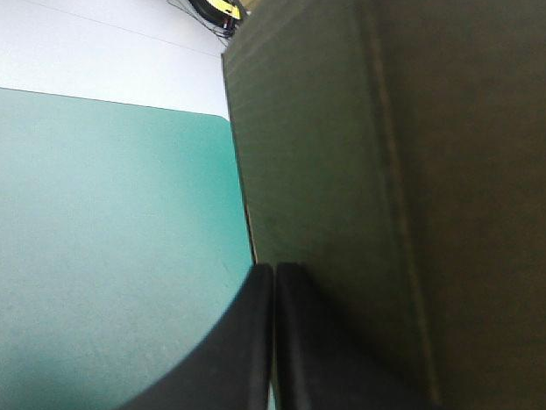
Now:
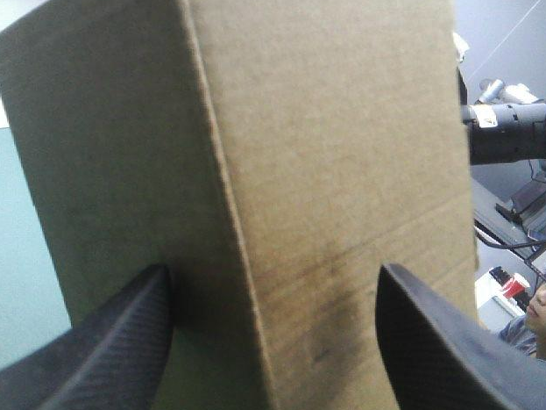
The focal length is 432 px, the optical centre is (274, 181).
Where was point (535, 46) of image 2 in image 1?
out of view
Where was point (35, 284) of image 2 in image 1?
[129, 239]
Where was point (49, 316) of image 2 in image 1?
[136, 269]
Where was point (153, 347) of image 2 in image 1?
on the gripper
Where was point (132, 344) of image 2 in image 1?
on the gripper
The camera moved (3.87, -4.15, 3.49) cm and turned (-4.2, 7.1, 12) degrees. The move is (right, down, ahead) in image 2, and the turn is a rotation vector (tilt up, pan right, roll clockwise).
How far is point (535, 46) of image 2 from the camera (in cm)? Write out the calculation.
Same point in image 1: out of view, so can't triangulate
Estimated depth ~ 373.0 cm
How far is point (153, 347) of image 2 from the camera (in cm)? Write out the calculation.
Same point in image 1: it moves with the camera, so can't triangulate
Estimated depth ~ 10.3 cm
